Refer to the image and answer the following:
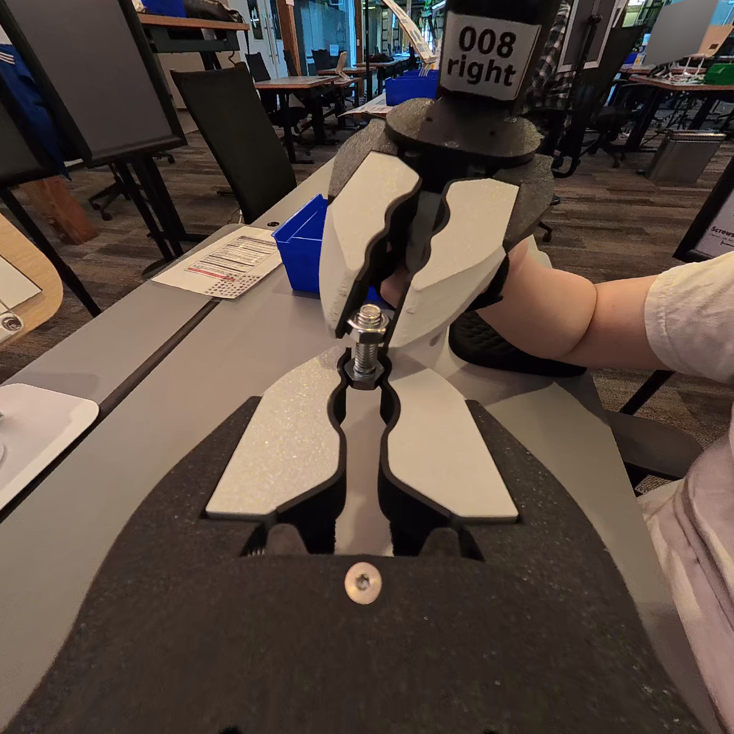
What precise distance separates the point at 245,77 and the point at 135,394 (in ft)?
4.387

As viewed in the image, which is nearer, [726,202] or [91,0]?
[726,202]

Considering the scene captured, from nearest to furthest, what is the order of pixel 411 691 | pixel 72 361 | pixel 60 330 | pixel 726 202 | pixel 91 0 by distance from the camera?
pixel 411 691
pixel 72 361
pixel 726 202
pixel 91 0
pixel 60 330

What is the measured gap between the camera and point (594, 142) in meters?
3.650

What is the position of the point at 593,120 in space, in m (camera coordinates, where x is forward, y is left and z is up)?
(3.468, -2.555, 2.774)

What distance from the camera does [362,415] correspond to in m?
0.366

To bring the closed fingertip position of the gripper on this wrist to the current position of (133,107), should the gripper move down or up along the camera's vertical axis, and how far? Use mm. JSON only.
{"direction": "up", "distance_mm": 568}

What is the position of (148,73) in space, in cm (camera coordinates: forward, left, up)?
(68.7, 48.8, 65.4)

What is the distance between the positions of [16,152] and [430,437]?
45.71 inches

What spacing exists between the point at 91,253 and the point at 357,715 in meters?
3.147

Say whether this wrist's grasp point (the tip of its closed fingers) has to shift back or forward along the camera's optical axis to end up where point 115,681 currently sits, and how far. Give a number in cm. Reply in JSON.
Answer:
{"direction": "back", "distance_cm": 10.5}

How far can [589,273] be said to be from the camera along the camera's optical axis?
75.86 inches

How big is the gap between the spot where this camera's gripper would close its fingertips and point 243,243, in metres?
0.679

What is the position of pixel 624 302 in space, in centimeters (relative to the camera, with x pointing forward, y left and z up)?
(30.3, -25.3, 6.3)

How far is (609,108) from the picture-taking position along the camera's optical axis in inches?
134.11

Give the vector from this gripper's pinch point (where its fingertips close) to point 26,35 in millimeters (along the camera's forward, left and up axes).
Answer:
(386, 584, 563)

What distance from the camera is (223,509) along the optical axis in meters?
0.063

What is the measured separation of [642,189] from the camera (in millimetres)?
2985

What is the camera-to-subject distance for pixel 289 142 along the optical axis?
3.873 meters

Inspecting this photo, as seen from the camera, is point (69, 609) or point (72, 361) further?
point (72, 361)

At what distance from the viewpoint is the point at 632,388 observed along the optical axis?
1302 millimetres

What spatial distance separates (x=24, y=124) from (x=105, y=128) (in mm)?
251

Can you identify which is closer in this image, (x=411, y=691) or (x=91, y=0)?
(x=411, y=691)

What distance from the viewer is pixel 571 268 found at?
1975 millimetres

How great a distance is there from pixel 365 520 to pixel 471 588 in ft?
0.848

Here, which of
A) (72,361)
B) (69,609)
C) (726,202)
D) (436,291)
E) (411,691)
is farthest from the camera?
(726,202)

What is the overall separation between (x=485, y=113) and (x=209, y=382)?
39.4 cm
